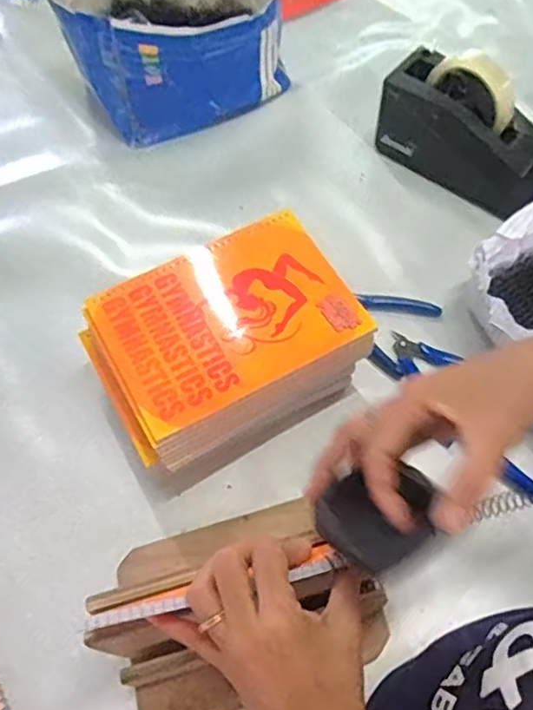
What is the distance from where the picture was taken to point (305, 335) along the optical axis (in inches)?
19.47

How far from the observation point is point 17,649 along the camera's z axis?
1.518 ft

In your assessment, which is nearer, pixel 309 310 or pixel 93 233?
pixel 309 310

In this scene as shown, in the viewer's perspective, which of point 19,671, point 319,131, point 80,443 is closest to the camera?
point 19,671

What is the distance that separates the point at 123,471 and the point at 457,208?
440 millimetres

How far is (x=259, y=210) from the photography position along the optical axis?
0.67m

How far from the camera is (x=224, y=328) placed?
1.635 ft

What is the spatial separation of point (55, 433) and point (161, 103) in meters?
0.36

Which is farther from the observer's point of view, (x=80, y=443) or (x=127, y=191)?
(x=127, y=191)

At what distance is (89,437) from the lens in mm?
552

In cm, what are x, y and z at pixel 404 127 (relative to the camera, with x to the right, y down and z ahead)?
(14.6, -23.8, 65.4)

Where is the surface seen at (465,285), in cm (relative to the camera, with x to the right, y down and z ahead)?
(19.7, -6.7, 59.8)

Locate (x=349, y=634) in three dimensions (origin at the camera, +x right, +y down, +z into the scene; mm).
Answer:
(47, 159, 334)

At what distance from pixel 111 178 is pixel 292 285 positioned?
0.30 metres

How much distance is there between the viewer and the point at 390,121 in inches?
26.11

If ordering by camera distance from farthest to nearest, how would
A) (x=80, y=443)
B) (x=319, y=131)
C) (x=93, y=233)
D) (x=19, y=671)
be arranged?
1. (x=319, y=131)
2. (x=93, y=233)
3. (x=80, y=443)
4. (x=19, y=671)

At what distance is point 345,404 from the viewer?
1.832 feet

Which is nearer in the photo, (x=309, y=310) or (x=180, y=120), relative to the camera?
(x=309, y=310)

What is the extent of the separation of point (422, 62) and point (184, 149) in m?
0.27

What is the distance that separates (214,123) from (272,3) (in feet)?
0.45

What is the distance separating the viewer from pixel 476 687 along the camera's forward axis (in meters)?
0.32

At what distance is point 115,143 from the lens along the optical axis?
0.72 m

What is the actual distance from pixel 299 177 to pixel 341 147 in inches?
2.70
